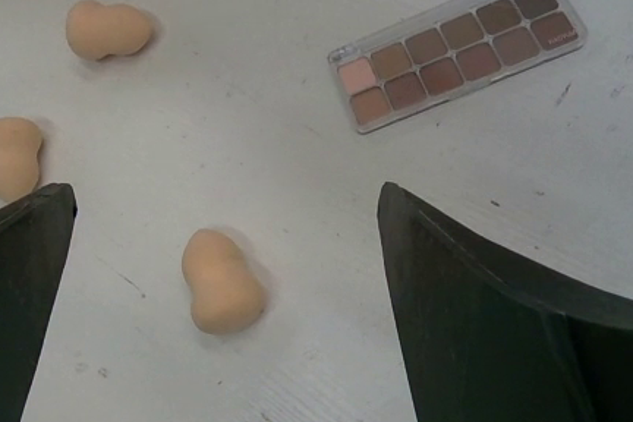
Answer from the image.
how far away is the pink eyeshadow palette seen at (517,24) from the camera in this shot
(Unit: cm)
From the lens, the pink eyeshadow palette seen at (517,24) is about 31.4 cm away.
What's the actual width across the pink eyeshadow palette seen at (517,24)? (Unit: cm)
The pink eyeshadow palette seen at (517,24) is approximately 5.2 cm in width.
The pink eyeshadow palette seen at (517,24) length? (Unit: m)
Based on the photo, the length of the pink eyeshadow palette seen at (517,24) is estimated at 0.131 m.
